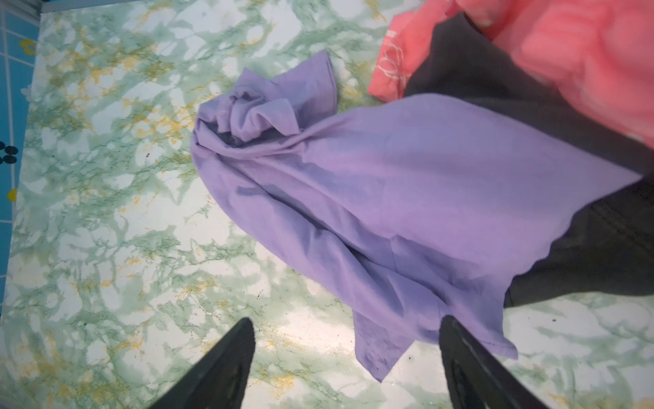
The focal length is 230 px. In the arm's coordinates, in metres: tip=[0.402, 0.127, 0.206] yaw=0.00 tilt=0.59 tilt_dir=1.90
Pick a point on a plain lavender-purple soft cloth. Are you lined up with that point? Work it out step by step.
Plain lavender-purple soft cloth: at (389, 198)
Going straight down, the gripper lands at: (367, 272)
Offset right in the image ≈ 0.019 m
Offset up in the image ≈ 0.060 m
Image right, in the arm's axes = (cos(yaw), sin(yaw)) = (cos(0.00), sin(0.00)) = (1.000, 0.000)
Image up, in the arm's axes = (-sin(yaw), cos(yaw)) = (0.000, 1.000)
Move = offset right × image right + offset up × image up = 0.019 × (1.000, 0.000) + 0.060 × (0.000, 1.000) = (0.019, 0.060) m
New position = tip + move = (0.402, 0.127) + (0.019, 0.060) = (0.421, 0.187) m
Length of the move = √(0.019² + 0.060²) = 0.063 m
Lined up (within 0.02 m)? 0.063 ≥ 0.02, so no
